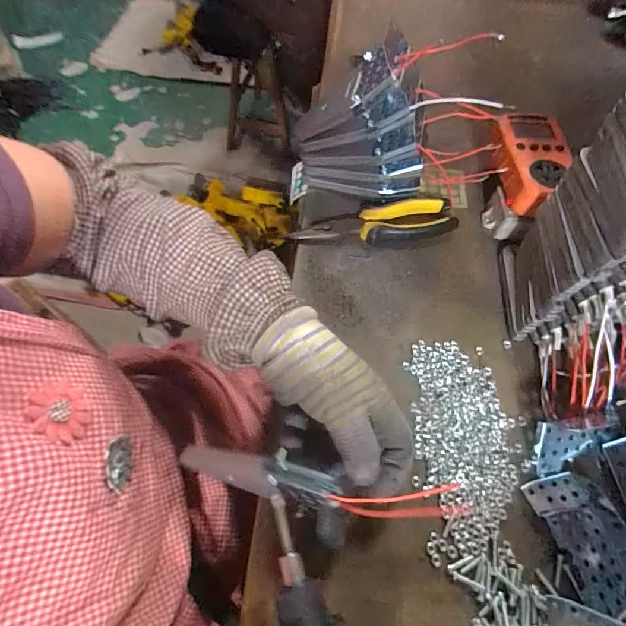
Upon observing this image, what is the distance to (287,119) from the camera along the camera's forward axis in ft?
5.010

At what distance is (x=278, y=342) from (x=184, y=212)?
0.136 meters

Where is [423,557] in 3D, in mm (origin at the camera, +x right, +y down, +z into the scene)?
(81, 179, 272)

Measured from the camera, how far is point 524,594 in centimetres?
25.8

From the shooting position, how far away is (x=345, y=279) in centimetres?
37.6

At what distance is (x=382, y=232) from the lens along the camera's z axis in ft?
1.278

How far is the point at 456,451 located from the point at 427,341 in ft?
0.322

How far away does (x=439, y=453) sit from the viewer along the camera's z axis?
30.0 cm

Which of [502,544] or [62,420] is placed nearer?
[62,420]

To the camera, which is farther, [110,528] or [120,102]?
[120,102]

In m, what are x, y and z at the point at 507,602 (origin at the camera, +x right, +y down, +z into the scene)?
(0.135, 0.200, 0.257)

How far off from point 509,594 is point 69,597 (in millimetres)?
280

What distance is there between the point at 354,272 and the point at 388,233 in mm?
56

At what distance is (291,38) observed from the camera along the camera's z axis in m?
1.109

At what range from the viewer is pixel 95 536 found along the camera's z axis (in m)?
0.223

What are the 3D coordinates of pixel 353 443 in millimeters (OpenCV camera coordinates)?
(25, 80, 228)

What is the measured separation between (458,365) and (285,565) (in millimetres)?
214

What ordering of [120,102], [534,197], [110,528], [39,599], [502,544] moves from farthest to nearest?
[120,102] → [534,197] → [502,544] → [110,528] → [39,599]

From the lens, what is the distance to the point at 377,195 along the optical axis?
1.347 ft

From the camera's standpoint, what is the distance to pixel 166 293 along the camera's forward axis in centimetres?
27.5

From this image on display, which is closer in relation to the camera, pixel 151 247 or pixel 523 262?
pixel 151 247

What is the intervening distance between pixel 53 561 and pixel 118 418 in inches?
3.43

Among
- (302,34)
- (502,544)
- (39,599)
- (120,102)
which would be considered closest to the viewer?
(39,599)
